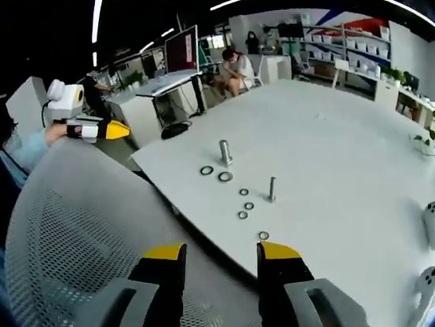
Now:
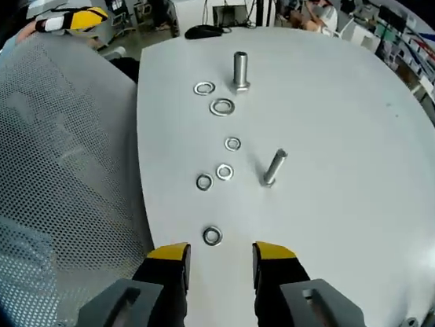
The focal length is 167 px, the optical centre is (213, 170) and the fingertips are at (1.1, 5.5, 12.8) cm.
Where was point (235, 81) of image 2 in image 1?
[224, 159]
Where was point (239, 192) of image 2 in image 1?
[262, 211]
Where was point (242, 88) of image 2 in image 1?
[229, 162]
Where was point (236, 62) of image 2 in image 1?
[223, 147]
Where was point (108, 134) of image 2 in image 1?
[151, 221]
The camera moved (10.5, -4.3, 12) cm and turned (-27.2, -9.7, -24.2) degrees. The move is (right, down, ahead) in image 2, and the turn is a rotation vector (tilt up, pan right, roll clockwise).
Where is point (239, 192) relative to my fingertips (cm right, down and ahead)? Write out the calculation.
Same point in image 1: (262, 211)
Lens distortion: small
Corrected for the turn = (262, 211) rotated by (27.2, 9.7, 24.2) degrees = (287, 156)
Shift in x = 287 - 239 = 48 px
Pixels from centre = 287 - 213 = 74 px
Depth = (focal length * move right - pixels from centre * move ahead) / shift = (167 * 10.5 - 74 * 12) / 48 = (1753.5 - 888) / 48 = 865.5 / 48 = 18.0 cm
Right of the camera = (x - centre x) * depth / focal length = (239 - 213) * 18.0 / 167 = 2.8 cm
Down from the camera = (y - centre y) * depth / focal length = (192 - 170) * 18.0 / 167 = 2.4 cm
From the fingertips = (right, down, depth) - fingertips = (2.8, 2.4, 18.0) - (1.1, 5.5, 12.8) = (1.7, -3.1, 5.2) cm
Would the fingertips close on that exact spot? no
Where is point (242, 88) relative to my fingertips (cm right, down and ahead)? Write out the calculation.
Same point in image 1: (229, 162)
Lens distortion: large, but it mostly cancels out here
Corrected for the turn = (229, 162) rotated by (27.2, 9.7, 24.2) degrees = (283, 91)
Shift in x = 283 - 242 = 41 px
Pixels from centre = 283 - 213 = 70 px
Depth = (focal length * move right - pixels from centre * move ahead) / shift = (167 * 10.5 - 70 * 12) / 41 = (1753.5 - 840) / 41 = 913.5 / 41 = 22.3 cm
Right of the camera ≈ 4.2 cm
Down from the camera ≈ -12.1 cm
From the fingertips = (right, down, depth) - fingertips = (4.2, -12.1, 22.3) - (1.1, 5.5, 12.8) = (3.1, -17.6, 9.5) cm
Would the fingertips close on that exact spot? no
